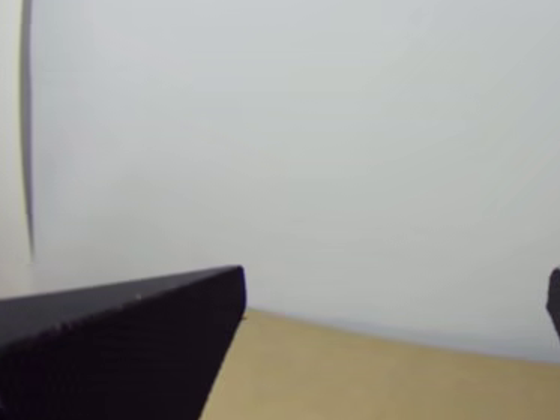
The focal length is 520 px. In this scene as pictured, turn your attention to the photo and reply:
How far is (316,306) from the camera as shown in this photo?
695 millimetres

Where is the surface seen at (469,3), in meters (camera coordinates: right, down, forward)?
(0.203, -0.228, 0.513)

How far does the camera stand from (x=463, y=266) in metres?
0.61

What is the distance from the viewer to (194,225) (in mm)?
716

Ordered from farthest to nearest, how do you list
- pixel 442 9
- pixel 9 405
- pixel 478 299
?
pixel 478 299
pixel 442 9
pixel 9 405

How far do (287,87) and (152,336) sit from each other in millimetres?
558

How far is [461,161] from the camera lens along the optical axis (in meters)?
0.57

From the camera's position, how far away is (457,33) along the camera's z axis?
52.8 cm

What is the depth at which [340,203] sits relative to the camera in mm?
636

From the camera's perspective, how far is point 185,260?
74.1 cm

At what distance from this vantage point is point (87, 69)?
2.305ft

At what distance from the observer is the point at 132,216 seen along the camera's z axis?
0.75 metres

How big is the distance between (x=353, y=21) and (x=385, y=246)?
276 mm

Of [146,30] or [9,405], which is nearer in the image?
[9,405]

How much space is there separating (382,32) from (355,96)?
8.2 cm

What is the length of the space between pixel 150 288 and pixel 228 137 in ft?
1.92

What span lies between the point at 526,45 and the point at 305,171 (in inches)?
11.89

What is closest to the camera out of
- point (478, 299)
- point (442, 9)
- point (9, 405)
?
point (9, 405)

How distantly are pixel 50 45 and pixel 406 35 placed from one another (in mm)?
532

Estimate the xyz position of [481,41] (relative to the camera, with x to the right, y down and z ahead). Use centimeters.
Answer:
(21.9, -18.7, 52.2)

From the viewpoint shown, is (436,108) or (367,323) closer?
(436,108)

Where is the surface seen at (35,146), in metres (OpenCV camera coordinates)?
(-0.407, -0.090, 0.783)

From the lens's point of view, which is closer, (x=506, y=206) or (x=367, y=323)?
(x=506, y=206)
